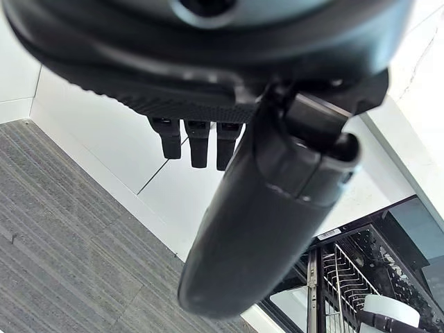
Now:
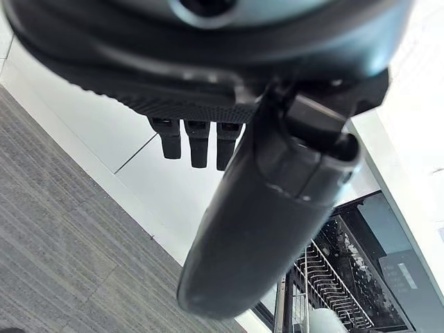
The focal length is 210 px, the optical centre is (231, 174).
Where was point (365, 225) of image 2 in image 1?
[402, 233]
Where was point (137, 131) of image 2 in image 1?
[155, 152]
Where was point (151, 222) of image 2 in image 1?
[174, 240]
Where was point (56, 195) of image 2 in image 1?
[84, 219]
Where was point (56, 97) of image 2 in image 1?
[80, 127]
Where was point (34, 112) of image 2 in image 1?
[62, 142]
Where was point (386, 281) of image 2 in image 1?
[431, 293]
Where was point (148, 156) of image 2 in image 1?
[167, 174]
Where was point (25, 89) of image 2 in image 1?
[53, 122]
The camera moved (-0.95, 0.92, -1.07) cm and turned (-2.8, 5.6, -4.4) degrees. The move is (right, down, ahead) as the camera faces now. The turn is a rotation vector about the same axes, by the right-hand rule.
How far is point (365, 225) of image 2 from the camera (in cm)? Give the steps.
In image 1: (402, 233)
Lens distortion: small
With the camera's turn undone = (402, 233) rotated by (2.8, -5.6, 4.4) degrees = (364, 230)
Disparity in y = 230 - 225 = 5 px, too small to triangulate
Estimated depth ≈ 52.6 cm
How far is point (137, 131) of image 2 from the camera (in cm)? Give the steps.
In image 1: (155, 152)
Lens distortion: small
With the camera's turn undone = (155, 152) rotated by (2.8, -5.6, 4.4) degrees = (133, 134)
Disparity in x = 133 - 137 = -4 px, too small to triangulate
Estimated depth ≈ 61.6 cm
